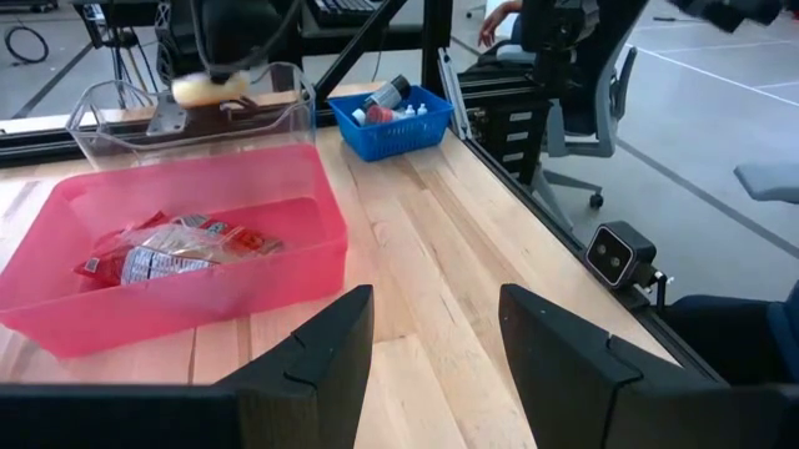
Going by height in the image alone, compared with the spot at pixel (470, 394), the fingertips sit higher.
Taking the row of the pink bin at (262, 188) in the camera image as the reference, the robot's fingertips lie below it.
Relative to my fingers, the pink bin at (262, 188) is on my left.
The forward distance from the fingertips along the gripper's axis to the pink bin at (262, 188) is 0.36 m.
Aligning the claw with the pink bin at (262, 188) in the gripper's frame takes 0.17 m to the left and 0.06 m down.
